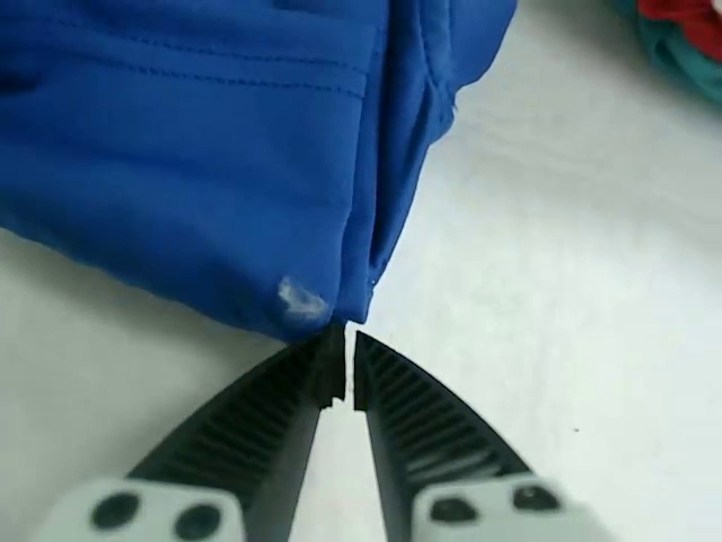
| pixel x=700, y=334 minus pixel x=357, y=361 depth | 1.7 inches |
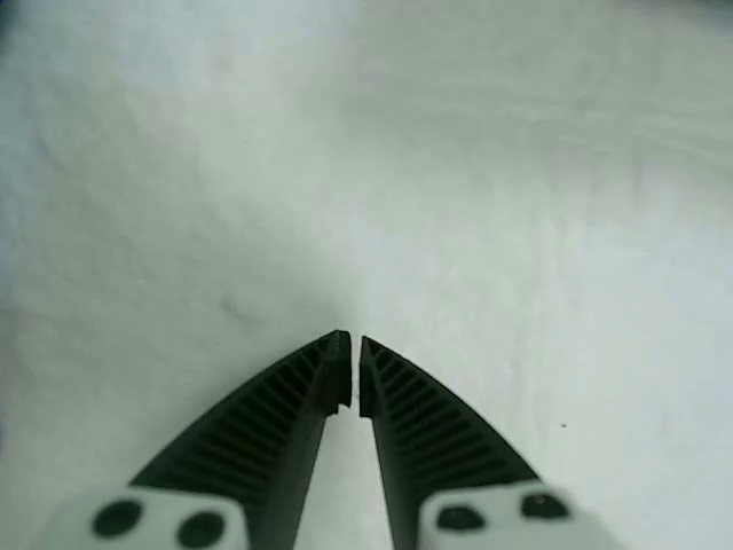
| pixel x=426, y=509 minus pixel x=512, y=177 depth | -2.3 inches |
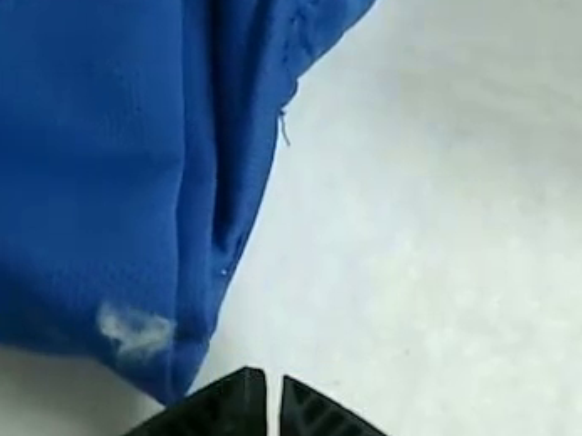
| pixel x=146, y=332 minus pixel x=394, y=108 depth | -1.4 inches |
